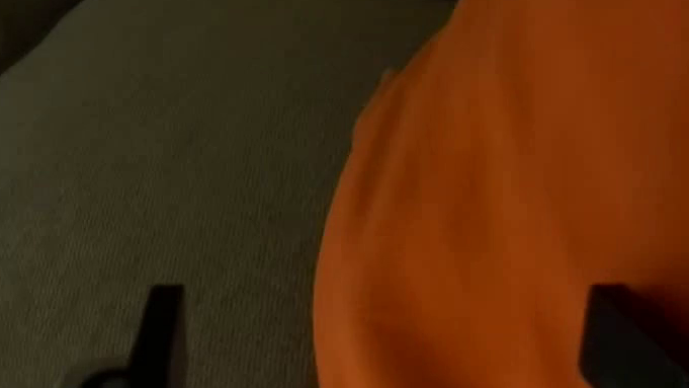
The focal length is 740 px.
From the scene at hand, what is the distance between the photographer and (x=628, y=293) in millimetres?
158

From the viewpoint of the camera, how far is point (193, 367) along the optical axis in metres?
0.38

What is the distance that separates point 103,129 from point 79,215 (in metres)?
0.07

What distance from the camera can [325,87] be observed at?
483mm

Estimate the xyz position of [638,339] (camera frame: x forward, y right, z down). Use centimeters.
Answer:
(14.5, 5.4, 2.7)

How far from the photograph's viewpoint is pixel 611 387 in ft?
0.51

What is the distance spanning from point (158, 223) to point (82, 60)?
0.18 metres

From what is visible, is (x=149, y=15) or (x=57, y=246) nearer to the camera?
(x=57, y=246)

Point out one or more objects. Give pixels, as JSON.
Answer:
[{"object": "orange pillow", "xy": [465, 251]}]

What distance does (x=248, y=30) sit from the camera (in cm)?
52.9

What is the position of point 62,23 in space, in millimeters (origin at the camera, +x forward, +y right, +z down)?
(597, -234, -142)

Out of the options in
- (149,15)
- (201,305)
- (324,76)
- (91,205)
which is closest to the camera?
(201,305)

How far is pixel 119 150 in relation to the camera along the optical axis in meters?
0.47

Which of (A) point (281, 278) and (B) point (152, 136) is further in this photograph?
(B) point (152, 136)

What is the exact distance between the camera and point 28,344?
393 mm

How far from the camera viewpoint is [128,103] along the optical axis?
49.1cm

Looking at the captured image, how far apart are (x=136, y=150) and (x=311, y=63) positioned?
130 millimetres

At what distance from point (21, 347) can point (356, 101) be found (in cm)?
24.8
